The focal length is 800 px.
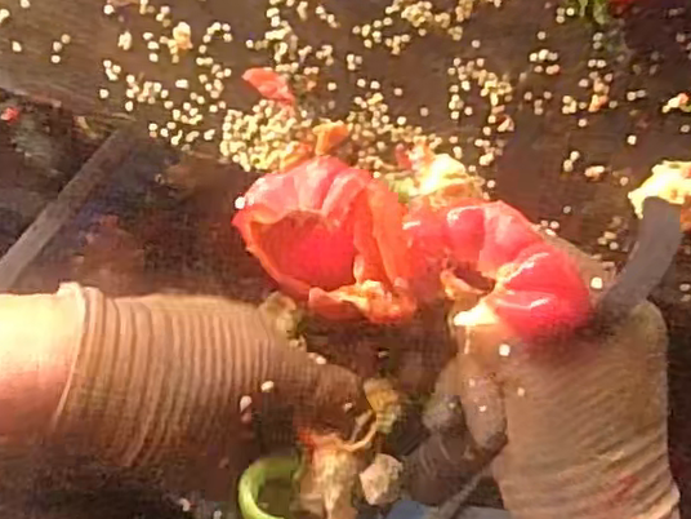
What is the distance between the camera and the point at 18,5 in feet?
1.444

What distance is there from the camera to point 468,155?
0.484 meters

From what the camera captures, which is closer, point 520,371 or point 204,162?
point 520,371

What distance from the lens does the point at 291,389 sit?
1.076 feet

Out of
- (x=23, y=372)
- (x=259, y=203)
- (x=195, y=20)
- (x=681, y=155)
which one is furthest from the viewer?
(x=681, y=155)

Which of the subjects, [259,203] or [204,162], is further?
[204,162]

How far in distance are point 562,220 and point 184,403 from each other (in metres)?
0.281

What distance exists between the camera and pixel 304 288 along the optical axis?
0.359 m

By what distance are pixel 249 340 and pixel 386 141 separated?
18.9cm

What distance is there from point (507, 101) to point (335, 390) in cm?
23.3

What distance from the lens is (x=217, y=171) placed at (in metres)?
0.462

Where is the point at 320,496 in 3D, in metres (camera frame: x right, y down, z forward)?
(-0.011, 0.102, 0.344)

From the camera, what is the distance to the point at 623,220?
499 mm

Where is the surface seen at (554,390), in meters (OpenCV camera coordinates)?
(0.078, 0.049, 0.301)

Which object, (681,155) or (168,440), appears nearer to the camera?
(168,440)

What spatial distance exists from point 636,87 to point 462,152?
0.115m

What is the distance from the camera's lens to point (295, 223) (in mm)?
351

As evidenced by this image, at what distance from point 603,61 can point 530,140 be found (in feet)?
0.211

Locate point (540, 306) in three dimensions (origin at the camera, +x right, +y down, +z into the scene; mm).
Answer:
(71, 17, 294)

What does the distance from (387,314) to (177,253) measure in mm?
333

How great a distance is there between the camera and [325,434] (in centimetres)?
34.2

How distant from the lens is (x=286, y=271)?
355 mm

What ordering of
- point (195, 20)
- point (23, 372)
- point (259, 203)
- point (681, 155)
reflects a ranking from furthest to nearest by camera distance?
point (681, 155)
point (195, 20)
point (259, 203)
point (23, 372)
